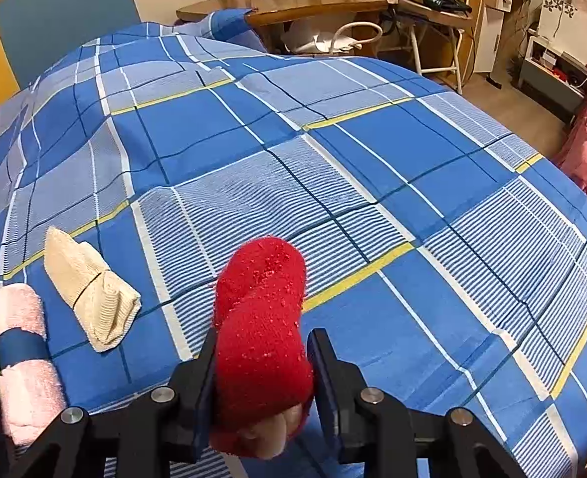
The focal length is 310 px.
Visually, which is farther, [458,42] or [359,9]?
[458,42]

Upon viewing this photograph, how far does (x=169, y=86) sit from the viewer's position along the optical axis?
0.347m

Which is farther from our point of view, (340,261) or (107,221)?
(107,221)

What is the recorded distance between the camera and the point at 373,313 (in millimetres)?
180

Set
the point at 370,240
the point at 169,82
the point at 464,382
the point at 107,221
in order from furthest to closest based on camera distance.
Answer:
the point at 169,82 → the point at 107,221 → the point at 370,240 → the point at 464,382

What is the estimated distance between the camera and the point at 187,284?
7.78 inches

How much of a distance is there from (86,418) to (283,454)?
0.364 ft

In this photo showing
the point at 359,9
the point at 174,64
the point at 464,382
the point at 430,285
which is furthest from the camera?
the point at 359,9

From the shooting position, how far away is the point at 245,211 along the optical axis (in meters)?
0.233

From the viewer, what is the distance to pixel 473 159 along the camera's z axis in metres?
0.270

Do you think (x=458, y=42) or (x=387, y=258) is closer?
(x=387, y=258)

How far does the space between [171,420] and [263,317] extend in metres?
0.048

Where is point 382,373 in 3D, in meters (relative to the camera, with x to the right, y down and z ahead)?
(0.052, 0.075, 0.156)

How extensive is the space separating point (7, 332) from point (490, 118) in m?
0.551

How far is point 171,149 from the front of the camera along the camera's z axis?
284 millimetres

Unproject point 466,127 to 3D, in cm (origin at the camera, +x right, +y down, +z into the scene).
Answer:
(20.8, -13.3, 30.6)

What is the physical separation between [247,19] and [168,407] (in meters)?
0.751

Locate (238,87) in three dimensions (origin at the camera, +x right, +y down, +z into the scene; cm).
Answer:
(-6.7, -19.6, 35.6)

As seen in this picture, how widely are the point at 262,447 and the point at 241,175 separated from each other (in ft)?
0.702

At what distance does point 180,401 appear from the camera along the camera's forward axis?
0.068 metres

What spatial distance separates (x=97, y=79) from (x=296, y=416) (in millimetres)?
492

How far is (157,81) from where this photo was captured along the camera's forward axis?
1.144ft

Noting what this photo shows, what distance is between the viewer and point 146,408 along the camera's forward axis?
62 millimetres
